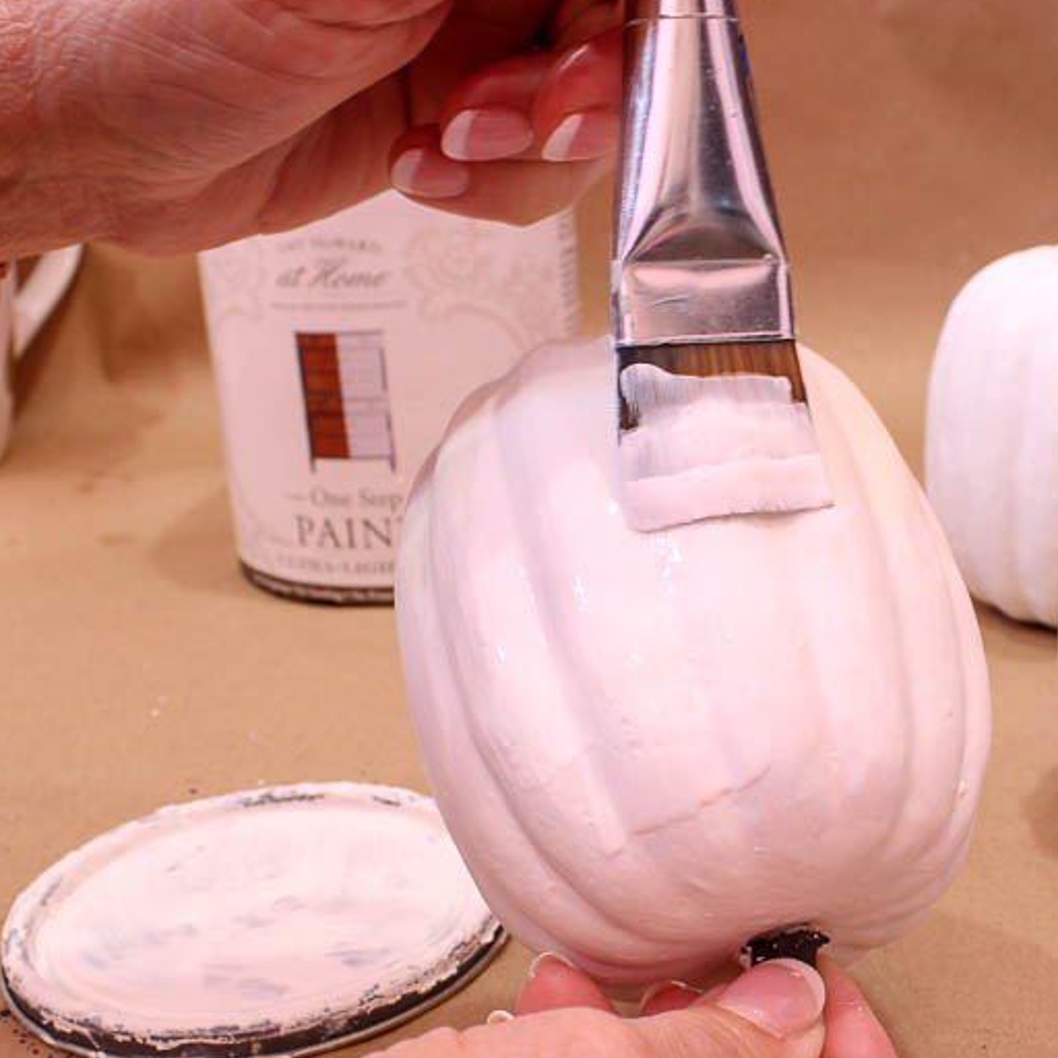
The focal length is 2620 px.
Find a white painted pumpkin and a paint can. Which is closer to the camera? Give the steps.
White painted pumpkin: pixel (682, 689), depth ≈ 43.0 cm
Paint can: pixel (364, 370), depth ≈ 76.3 cm
Comparison: 43.0 < 76.3
Answer: white painted pumpkin
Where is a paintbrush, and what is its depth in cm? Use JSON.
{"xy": [699, 271], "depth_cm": 43.8}
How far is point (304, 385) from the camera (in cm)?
76.9
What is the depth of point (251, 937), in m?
0.58
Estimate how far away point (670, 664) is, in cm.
43.1
